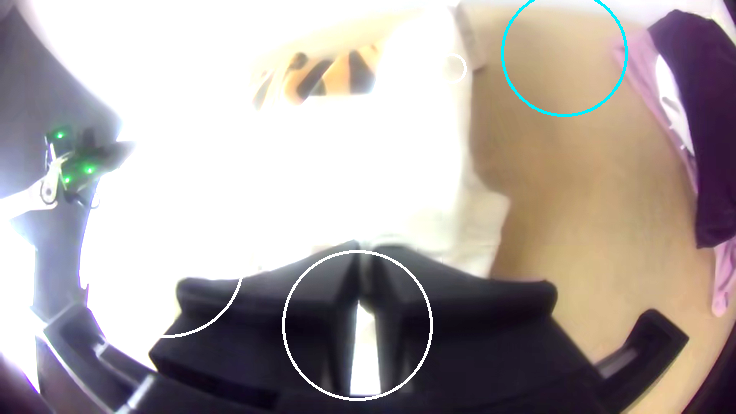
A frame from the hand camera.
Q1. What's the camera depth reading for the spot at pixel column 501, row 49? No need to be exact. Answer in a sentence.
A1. The distance from the camera to the spot at pixel column 501, row 49 is 223 mm.

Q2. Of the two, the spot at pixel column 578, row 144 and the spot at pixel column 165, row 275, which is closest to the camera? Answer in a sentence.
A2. Measured from the camera, the closer of the spot at pixel column 578, row 144 and the spot at pixel column 165, row 275 is the spot at pixel column 578, row 144.

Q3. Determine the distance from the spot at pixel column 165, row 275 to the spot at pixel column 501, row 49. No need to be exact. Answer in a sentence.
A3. The vector from the spot at pixel column 165, row 275 to the spot at pixel column 501, row 49 has a length of 456 mm.

